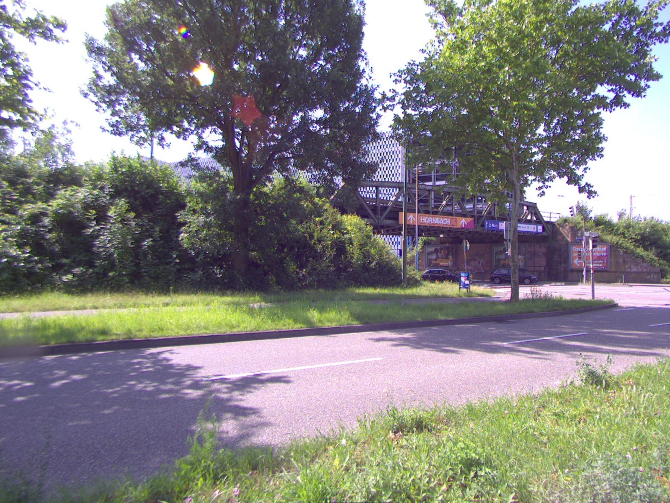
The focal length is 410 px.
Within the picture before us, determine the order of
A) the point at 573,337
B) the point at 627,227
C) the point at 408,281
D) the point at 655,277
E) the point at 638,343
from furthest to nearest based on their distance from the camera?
the point at 627,227 → the point at 655,277 → the point at 408,281 → the point at 573,337 → the point at 638,343

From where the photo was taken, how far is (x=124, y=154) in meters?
22.9

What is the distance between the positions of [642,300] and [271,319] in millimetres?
18347

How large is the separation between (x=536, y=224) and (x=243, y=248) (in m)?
36.3

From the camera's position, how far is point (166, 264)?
20.0 metres

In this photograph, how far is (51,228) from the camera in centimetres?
1919

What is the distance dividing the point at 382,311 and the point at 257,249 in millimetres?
13270

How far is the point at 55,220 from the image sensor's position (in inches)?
813

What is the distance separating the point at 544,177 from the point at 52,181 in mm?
25898

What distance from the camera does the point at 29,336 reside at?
7661 mm

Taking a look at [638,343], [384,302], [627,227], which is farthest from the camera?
[627,227]

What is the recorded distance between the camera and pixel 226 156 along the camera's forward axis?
20936 mm

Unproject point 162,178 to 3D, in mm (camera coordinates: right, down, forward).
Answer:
(-9581, -3892, 23773)

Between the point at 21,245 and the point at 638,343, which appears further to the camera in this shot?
the point at 21,245

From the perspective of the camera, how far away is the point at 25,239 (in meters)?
19.1

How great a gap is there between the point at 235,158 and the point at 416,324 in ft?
45.8

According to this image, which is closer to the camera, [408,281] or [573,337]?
[573,337]

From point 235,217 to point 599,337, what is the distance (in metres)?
15.2

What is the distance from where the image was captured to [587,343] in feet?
25.4

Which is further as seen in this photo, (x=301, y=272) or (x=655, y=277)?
(x=655, y=277)

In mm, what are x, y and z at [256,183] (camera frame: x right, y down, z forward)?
(-4262, -3556, 22993)

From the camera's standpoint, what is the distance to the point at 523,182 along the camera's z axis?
65.2ft

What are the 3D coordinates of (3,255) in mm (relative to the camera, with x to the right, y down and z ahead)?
(-12652, 151, 16755)
